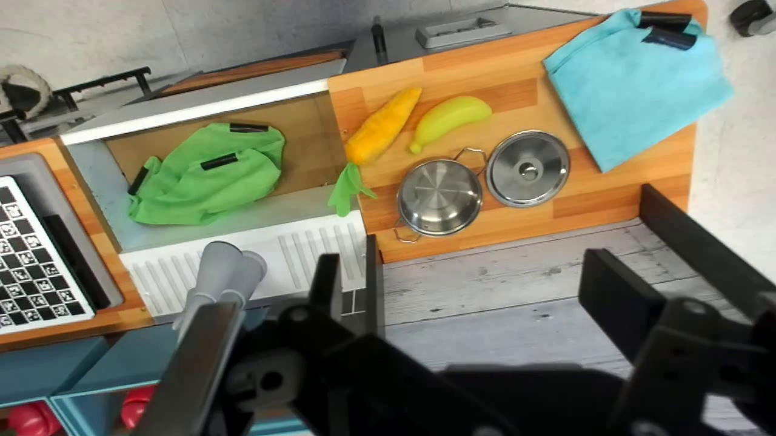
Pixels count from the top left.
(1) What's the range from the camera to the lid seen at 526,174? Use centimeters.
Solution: 51.6 centimeters
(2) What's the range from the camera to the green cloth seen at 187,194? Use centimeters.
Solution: 59.9 centimeters
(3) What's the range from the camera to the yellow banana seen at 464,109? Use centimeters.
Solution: 46.5 centimeters
